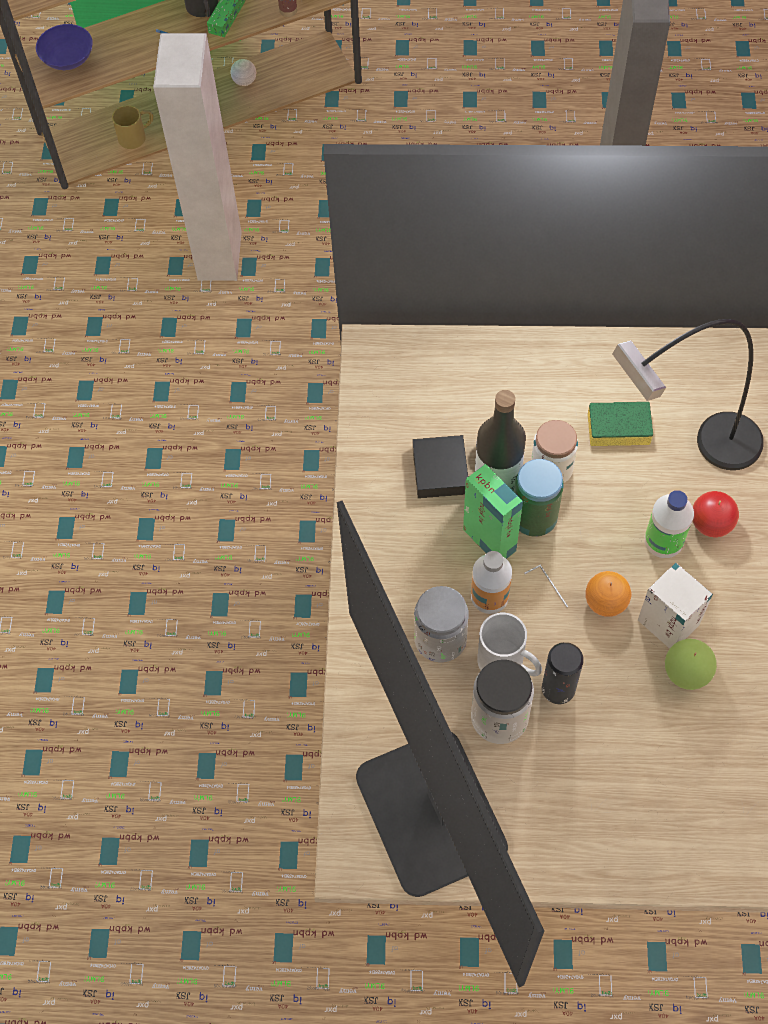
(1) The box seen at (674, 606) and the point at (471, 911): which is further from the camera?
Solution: the point at (471, 911)
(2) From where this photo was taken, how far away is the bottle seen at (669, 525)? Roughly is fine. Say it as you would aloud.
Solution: two hundred twenty-nine centimetres
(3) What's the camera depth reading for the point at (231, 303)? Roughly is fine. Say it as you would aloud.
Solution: three hundred seventy-two centimetres
